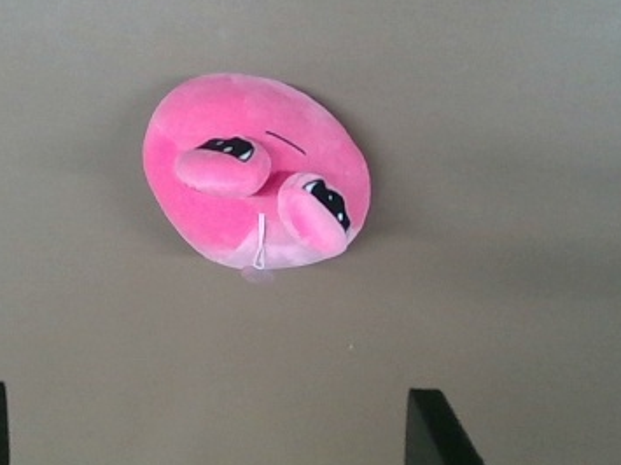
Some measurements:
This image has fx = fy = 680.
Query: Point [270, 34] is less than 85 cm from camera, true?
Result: Yes
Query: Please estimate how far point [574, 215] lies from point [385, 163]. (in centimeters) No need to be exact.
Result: About 17 cm
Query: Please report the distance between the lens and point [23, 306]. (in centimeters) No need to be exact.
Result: About 64 cm
